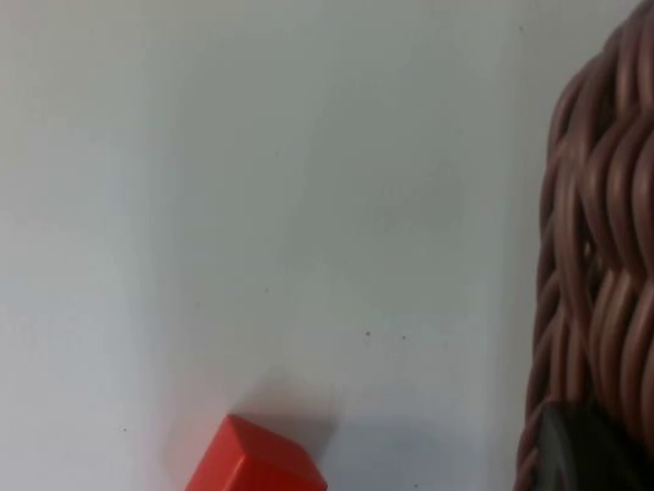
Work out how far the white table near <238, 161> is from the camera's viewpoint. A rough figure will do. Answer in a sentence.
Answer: Measured from the camera, the white table near <238, 161> is 22 centimetres away.
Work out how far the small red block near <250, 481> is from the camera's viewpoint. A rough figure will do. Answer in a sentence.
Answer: Measured from the camera, the small red block near <250, 481> is 20 centimetres away.
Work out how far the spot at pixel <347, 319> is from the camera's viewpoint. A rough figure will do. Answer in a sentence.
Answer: Measured from the camera, the spot at pixel <347, 319> is 24 centimetres away.
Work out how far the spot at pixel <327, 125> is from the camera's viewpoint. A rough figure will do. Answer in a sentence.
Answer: Measured from the camera, the spot at pixel <327, 125> is 22 centimetres away.
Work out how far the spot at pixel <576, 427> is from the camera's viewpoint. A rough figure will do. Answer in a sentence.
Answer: Measured from the camera, the spot at pixel <576, 427> is 13 centimetres away.
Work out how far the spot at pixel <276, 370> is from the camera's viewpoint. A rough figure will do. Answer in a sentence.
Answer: Measured from the camera, the spot at pixel <276, 370> is 23 centimetres away.
